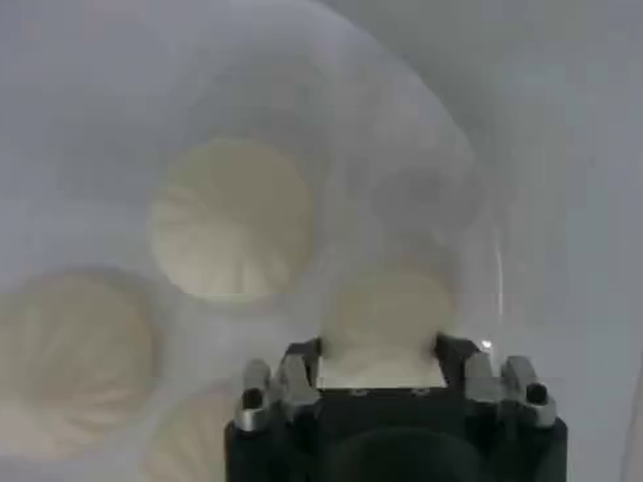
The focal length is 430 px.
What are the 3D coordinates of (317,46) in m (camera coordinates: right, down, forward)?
(-0.001, -0.099, 0.219)

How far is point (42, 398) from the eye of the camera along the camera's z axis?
208 millimetres

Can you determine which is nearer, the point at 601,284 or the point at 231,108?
the point at 231,108

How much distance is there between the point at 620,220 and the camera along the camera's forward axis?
0.271m

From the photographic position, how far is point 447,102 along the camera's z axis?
237 millimetres

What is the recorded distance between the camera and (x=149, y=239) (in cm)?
21.6

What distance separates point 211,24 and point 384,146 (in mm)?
102

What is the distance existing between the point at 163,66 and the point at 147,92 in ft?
0.047

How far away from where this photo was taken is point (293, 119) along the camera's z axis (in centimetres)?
21.9

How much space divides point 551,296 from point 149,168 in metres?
0.247

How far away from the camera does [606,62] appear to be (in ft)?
0.849

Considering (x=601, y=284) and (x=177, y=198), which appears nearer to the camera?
(x=177, y=198)

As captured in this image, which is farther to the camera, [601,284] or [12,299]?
[601,284]

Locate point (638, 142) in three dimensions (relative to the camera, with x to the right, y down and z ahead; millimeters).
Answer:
(214, -67, 269)

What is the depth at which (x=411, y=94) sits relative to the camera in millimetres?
232

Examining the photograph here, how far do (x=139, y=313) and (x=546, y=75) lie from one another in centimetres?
26.8

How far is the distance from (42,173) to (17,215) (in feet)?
0.071

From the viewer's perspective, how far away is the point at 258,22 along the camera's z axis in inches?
8.37

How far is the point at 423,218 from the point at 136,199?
14.6 centimetres

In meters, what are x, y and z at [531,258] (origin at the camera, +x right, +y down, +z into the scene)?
(0.132, 0.011, 0.258)

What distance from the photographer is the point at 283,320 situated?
8.91 inches
